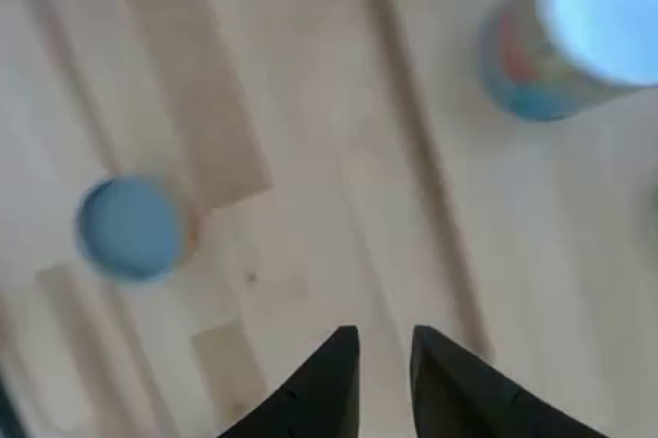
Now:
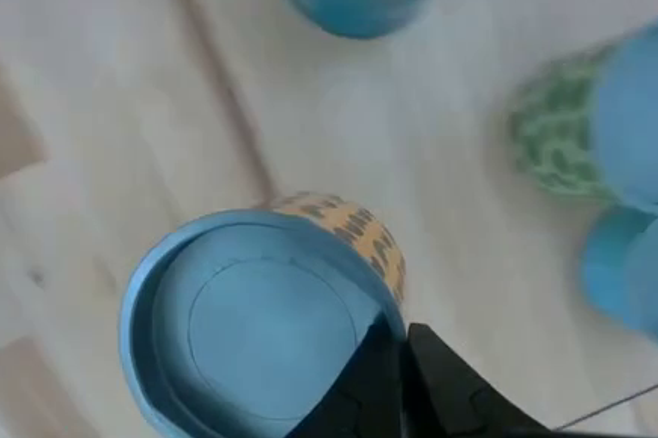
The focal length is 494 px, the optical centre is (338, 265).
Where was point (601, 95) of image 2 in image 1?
out of view
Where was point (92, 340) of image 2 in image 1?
[284, 331]
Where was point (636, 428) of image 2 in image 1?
out of view
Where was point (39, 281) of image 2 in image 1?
[252, 281]
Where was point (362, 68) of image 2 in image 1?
[540, 144]
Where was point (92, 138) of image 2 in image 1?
[309, 176]
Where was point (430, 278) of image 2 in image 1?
[574, 316]
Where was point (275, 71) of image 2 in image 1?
[470, 142]
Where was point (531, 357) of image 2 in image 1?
[656, 394]
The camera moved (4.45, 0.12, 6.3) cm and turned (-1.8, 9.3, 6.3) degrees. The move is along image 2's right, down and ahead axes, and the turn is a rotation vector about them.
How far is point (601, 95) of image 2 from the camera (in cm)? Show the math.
In image 1: out of view, so can't triangulate
Depth ≈ 16.0 cm
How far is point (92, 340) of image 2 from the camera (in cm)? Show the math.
In image 1: (284, 331)
Lens distortion: small
Without the rotation = (284, 331) rotated by (1.8, -9.3, -6.3) degrees = (208, 327)
Parallax in x = 208 − 92 = 116 px
Pixels from centre = 208 − 338 = -130 px
Depth = (focal length × move right − pixels from centre × move ahead) / parallax = (494 × 4.45 − (-130) × 6.3) / 116 = (2198.3 − (-819)) / 116 = 3017.3 / 116 = 26.0 cm
